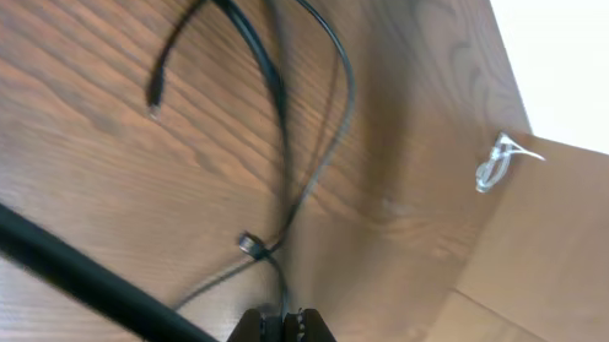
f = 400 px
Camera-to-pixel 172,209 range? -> 30.2 cm or so.
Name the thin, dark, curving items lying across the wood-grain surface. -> cables
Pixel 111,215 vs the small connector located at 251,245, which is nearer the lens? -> Pixel 111,215 is closer.
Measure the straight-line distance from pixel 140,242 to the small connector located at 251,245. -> Roughly 11.8 cm.
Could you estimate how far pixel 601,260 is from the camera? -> About 83.3 cm.
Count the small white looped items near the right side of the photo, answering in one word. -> One
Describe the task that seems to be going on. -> The gripper seems to be reaching for or handling a cable on a wooden surface.
